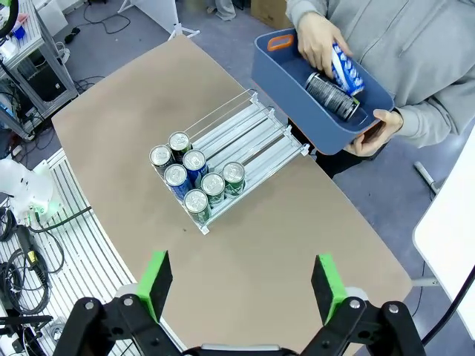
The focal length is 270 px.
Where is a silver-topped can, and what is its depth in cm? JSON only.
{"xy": [211, 182], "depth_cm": 57.7}
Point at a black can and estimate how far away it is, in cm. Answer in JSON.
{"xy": [330, 96], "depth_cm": 49.8}
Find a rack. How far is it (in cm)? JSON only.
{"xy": [243, 133], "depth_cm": 77.0}
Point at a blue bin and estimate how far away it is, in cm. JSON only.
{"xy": [280, 70], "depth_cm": 47.4}
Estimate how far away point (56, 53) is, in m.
1.77
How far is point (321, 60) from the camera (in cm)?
50.5
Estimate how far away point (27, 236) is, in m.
0.74
